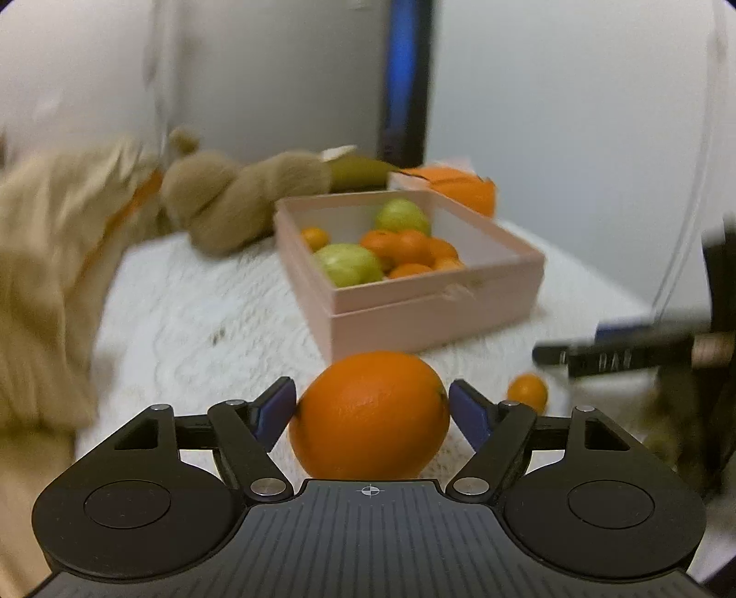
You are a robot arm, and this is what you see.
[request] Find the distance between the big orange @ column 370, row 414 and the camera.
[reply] 12.1 cm
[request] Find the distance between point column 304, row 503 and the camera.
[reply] 5.7 cm
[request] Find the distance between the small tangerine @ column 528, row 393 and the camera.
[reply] 20.4 cm
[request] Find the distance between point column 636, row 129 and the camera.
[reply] 43.4 cm
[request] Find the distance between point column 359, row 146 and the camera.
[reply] 192.2 cm
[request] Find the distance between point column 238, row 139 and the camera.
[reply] 159.1 cm
